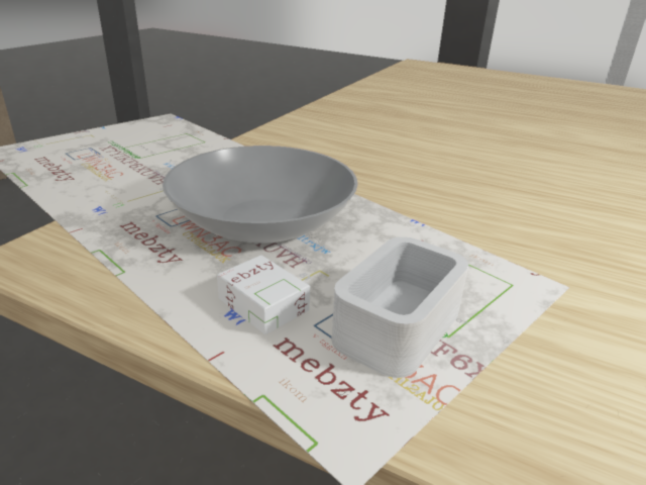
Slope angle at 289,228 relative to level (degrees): 57
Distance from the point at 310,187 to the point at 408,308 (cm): 20.2
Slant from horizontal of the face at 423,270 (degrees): 90
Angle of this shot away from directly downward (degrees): 60
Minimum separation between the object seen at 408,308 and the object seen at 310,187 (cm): 6.1
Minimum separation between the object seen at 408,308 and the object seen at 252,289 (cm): 2.8
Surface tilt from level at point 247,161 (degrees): 55
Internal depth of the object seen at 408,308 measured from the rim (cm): 3.5
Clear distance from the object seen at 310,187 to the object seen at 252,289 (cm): 2.0
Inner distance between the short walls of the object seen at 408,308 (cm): 8.2
